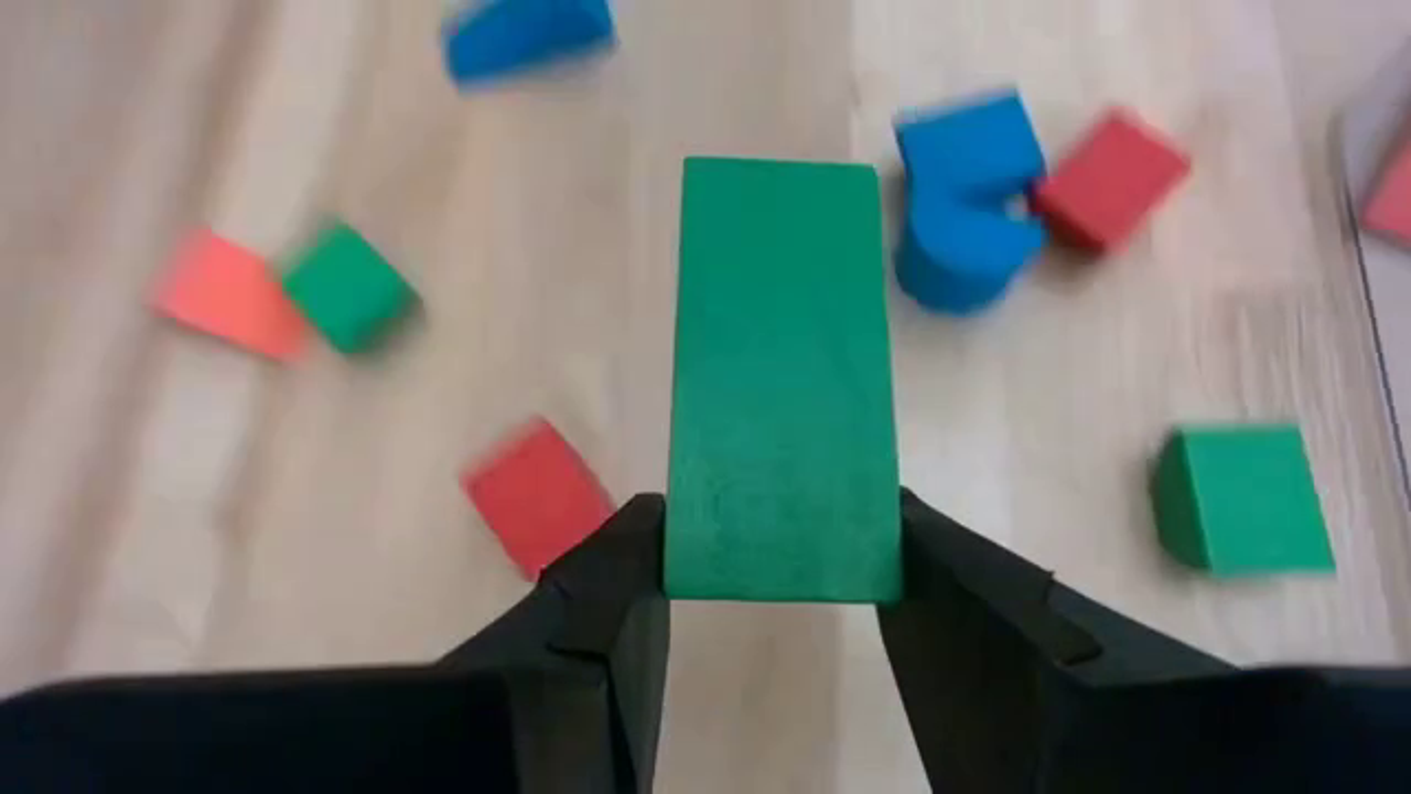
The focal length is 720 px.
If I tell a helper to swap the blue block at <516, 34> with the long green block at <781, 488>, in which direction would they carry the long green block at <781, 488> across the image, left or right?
left
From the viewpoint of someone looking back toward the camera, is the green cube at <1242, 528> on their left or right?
left
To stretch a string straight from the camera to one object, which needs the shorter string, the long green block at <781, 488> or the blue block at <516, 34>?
the long green block
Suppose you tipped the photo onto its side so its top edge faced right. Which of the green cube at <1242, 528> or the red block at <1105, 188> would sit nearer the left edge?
the green cube
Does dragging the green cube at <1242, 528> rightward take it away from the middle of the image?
yes
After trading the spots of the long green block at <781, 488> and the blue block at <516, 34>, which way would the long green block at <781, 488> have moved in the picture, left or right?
left
